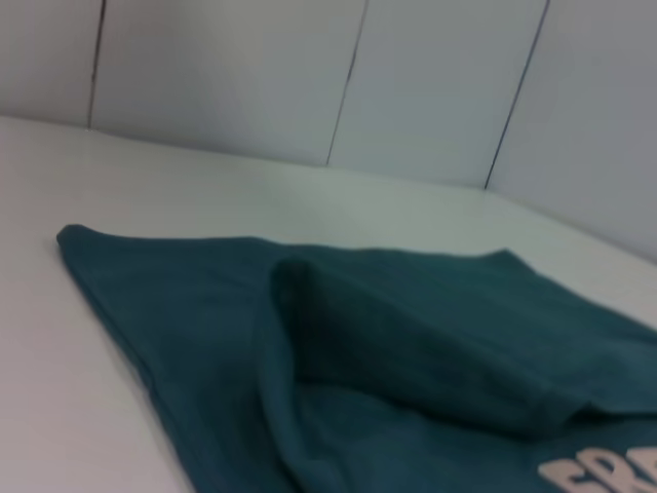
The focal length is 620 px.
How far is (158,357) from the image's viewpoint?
14.25 inches

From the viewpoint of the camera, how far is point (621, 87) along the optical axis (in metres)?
1.07

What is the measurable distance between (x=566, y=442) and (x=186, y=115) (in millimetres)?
761

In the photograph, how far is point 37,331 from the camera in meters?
0.37

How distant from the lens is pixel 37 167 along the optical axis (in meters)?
0.68

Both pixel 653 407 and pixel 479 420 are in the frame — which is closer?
pixel 479 420

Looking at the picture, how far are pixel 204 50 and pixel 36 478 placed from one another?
0.80 meters

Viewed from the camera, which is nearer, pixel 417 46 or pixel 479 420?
pixel 479 420

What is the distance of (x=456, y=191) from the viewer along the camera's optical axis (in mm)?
1215

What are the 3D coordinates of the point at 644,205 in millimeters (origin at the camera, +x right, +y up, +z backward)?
(527, 73, -1033)

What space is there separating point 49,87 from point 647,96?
0.92 meters

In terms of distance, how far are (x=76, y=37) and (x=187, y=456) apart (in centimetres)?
74.4

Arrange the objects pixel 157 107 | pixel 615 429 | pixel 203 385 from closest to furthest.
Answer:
1. pixel 203 385
2. pixel 615 429
3. pixel 157 107

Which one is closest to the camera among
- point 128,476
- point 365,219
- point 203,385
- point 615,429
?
point 128,476

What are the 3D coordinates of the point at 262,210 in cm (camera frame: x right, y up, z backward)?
(-7.1, 4.9, -74.4)

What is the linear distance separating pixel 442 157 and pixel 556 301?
61.4 centimetres

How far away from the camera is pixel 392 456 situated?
0.33 metres

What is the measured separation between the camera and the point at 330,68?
1051 mm

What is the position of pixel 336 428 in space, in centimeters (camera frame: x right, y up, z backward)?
(0.8, -9.7, -34.0)

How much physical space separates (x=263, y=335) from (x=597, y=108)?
0.97 meters

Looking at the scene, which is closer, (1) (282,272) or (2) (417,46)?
(1) (282,272)

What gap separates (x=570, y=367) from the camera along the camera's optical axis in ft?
1.66

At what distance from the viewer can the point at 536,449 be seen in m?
0.37
